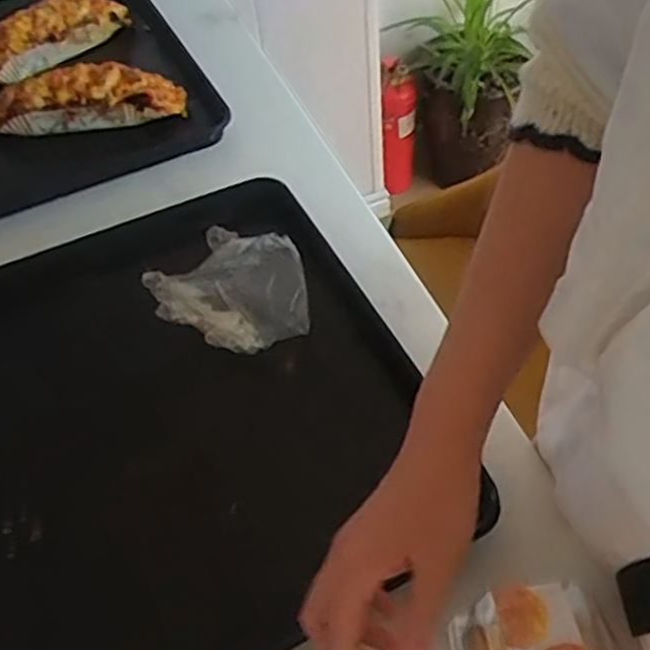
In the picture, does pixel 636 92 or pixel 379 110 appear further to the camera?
pixel 379 110

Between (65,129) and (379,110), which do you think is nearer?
(65,129)

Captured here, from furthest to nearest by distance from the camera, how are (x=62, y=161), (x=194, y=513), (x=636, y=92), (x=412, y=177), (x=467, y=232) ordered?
(x=412, y=177)
(x=467, y=232)
(x=62, y=161)
(x=194, y=513)
(x=636, y=92)

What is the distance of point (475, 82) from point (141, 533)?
1179 mm

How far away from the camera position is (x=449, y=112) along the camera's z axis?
5.575 ft

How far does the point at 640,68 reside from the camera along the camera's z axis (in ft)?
0.665

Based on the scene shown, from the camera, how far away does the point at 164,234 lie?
0.708 m

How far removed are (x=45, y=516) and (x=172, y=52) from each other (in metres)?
0.646

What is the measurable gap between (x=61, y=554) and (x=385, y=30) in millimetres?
1301

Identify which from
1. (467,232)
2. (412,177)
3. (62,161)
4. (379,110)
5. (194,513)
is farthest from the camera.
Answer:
(412,177)

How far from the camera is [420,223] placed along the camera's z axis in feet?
3.404

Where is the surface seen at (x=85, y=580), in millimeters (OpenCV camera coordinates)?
(-212, 228, 684)

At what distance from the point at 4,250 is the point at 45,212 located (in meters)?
0.075

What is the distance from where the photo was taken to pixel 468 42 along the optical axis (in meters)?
1.564

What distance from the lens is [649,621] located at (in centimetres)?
34.9

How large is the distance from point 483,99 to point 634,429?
1.338 meters

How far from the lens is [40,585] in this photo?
674 millimetres

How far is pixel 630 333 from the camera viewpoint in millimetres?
273

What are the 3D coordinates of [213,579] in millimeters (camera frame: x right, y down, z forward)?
(-102, 236, 701)

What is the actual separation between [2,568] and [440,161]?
4.600 feet

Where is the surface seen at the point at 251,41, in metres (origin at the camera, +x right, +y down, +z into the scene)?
(-0.103, -0.407, 1.060)

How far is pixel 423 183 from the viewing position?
6.009 ft
